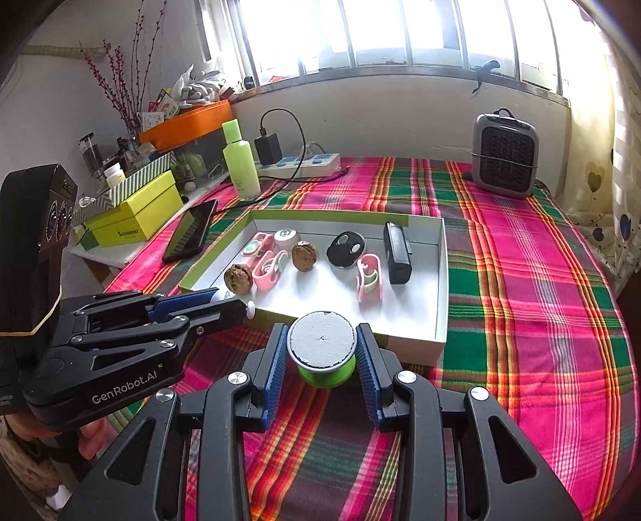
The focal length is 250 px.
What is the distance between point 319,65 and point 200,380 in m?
0.703

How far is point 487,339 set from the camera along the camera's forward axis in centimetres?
15.8

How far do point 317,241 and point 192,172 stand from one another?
0.495 m

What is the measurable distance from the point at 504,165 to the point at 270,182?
0.446 metres

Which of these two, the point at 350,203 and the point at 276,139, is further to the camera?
the point at 276,139

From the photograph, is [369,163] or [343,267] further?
[369,163]

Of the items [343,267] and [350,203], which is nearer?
[343,267]

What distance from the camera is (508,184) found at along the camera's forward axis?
0.292 m

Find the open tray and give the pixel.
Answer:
[441,257]

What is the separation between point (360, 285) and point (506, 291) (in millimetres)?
146

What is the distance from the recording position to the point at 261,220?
0.319m

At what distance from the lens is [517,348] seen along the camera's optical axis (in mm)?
143

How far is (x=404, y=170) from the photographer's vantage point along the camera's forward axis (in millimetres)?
427

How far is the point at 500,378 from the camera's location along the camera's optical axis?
0.432 ft

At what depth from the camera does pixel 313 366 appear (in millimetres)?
105

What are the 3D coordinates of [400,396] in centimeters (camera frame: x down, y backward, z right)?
(4.3, -7.3, 2.8)

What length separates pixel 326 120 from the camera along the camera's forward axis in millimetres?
559

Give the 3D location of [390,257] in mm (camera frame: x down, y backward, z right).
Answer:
(-11, -217, 65)
